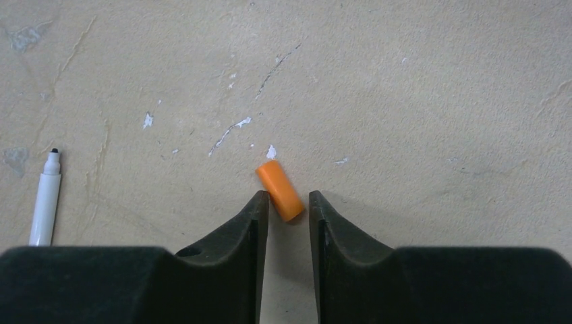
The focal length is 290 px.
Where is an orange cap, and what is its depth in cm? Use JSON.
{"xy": [289, 205], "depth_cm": 14.8}
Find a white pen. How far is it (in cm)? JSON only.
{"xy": [50, 177], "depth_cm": 16.0}
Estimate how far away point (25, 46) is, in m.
0.165
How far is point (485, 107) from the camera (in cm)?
14.2
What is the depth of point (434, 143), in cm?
14.5
